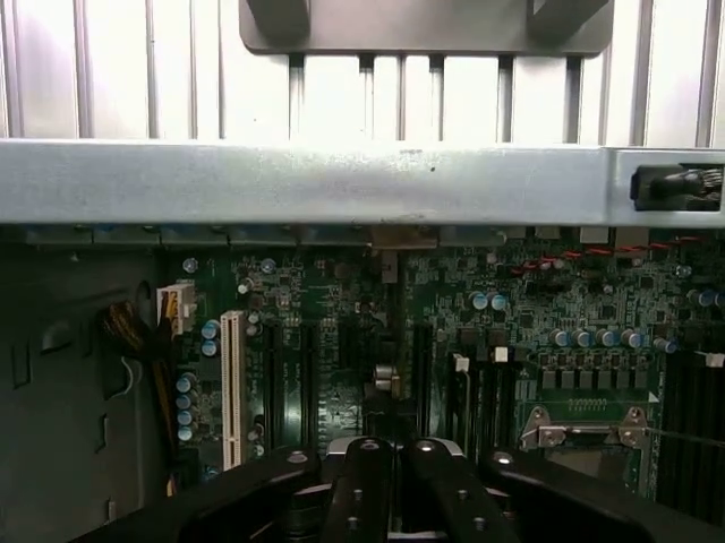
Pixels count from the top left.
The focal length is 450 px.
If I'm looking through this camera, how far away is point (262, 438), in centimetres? 24.7 cm
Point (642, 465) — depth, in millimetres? 253 mm
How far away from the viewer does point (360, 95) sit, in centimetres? 25.3 cm
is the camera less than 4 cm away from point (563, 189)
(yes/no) no
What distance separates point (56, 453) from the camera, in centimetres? 15.8 cm
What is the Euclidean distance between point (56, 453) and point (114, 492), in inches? 2.1 in
